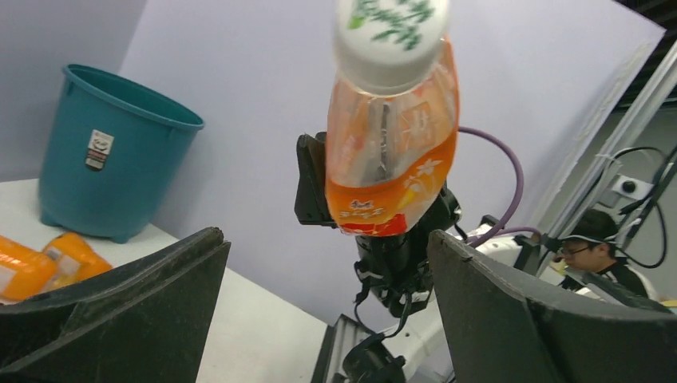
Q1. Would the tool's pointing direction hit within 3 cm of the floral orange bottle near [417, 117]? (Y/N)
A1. N

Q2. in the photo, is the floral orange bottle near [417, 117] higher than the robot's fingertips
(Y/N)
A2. Y.

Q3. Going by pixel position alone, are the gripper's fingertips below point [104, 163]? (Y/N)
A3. Y.

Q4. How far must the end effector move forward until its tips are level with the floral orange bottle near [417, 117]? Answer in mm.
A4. Roughly 27 mm.

